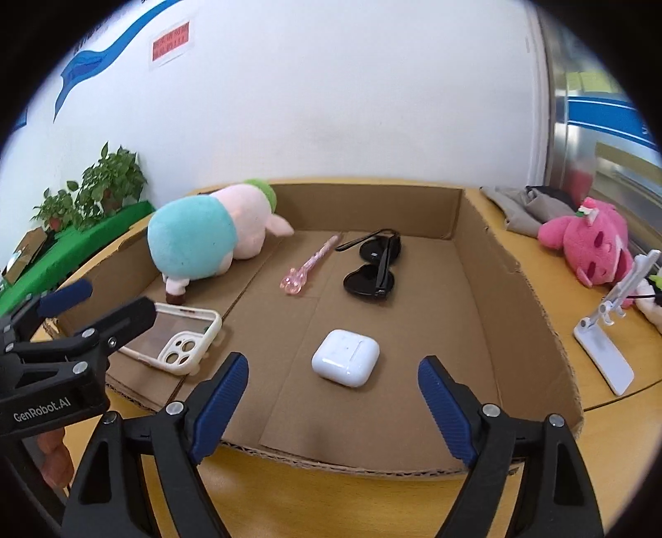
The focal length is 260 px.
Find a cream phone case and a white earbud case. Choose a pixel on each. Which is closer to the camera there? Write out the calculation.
Cream phone case: pixel (182, 339), depth: about 20.7 cm
White earbud case: pixel (346, 358), depth: about 17.4 cm
Compare the depths: 17.4 < 20.7
Closer to the camera: white earbud case
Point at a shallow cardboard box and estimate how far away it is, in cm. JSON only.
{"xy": [513, 285], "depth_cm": 15.9}
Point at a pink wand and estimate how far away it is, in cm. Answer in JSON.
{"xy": [294, 281], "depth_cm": 26.9}
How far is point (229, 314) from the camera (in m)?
0.24
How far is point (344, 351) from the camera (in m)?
0.18
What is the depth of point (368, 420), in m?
0.15
